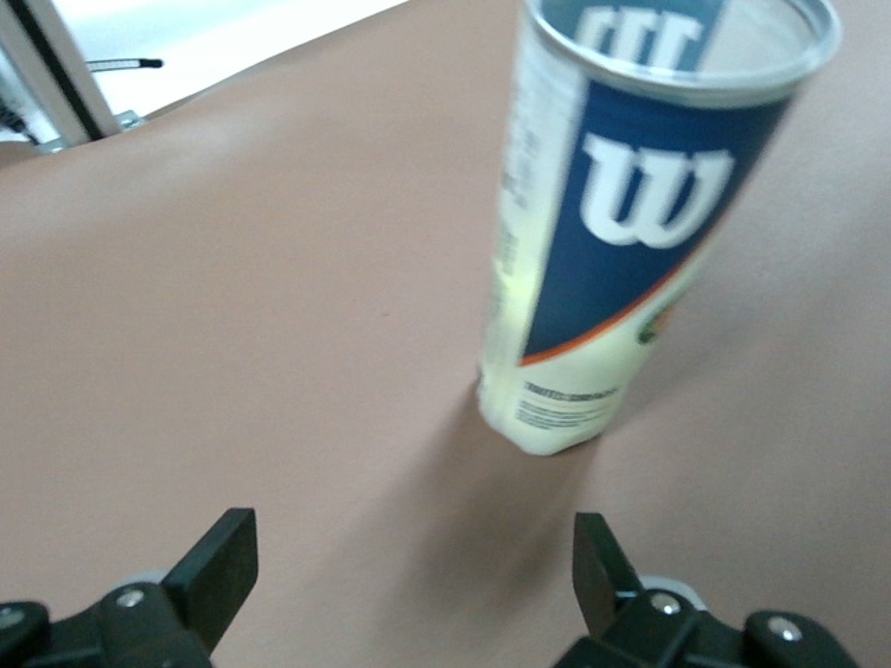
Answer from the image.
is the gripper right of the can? Nope
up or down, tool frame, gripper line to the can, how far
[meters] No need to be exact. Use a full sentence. Viewed through the wrist-mounted camera, the can is displaced vertically from the gripper's boresight by 0.12 metres up.
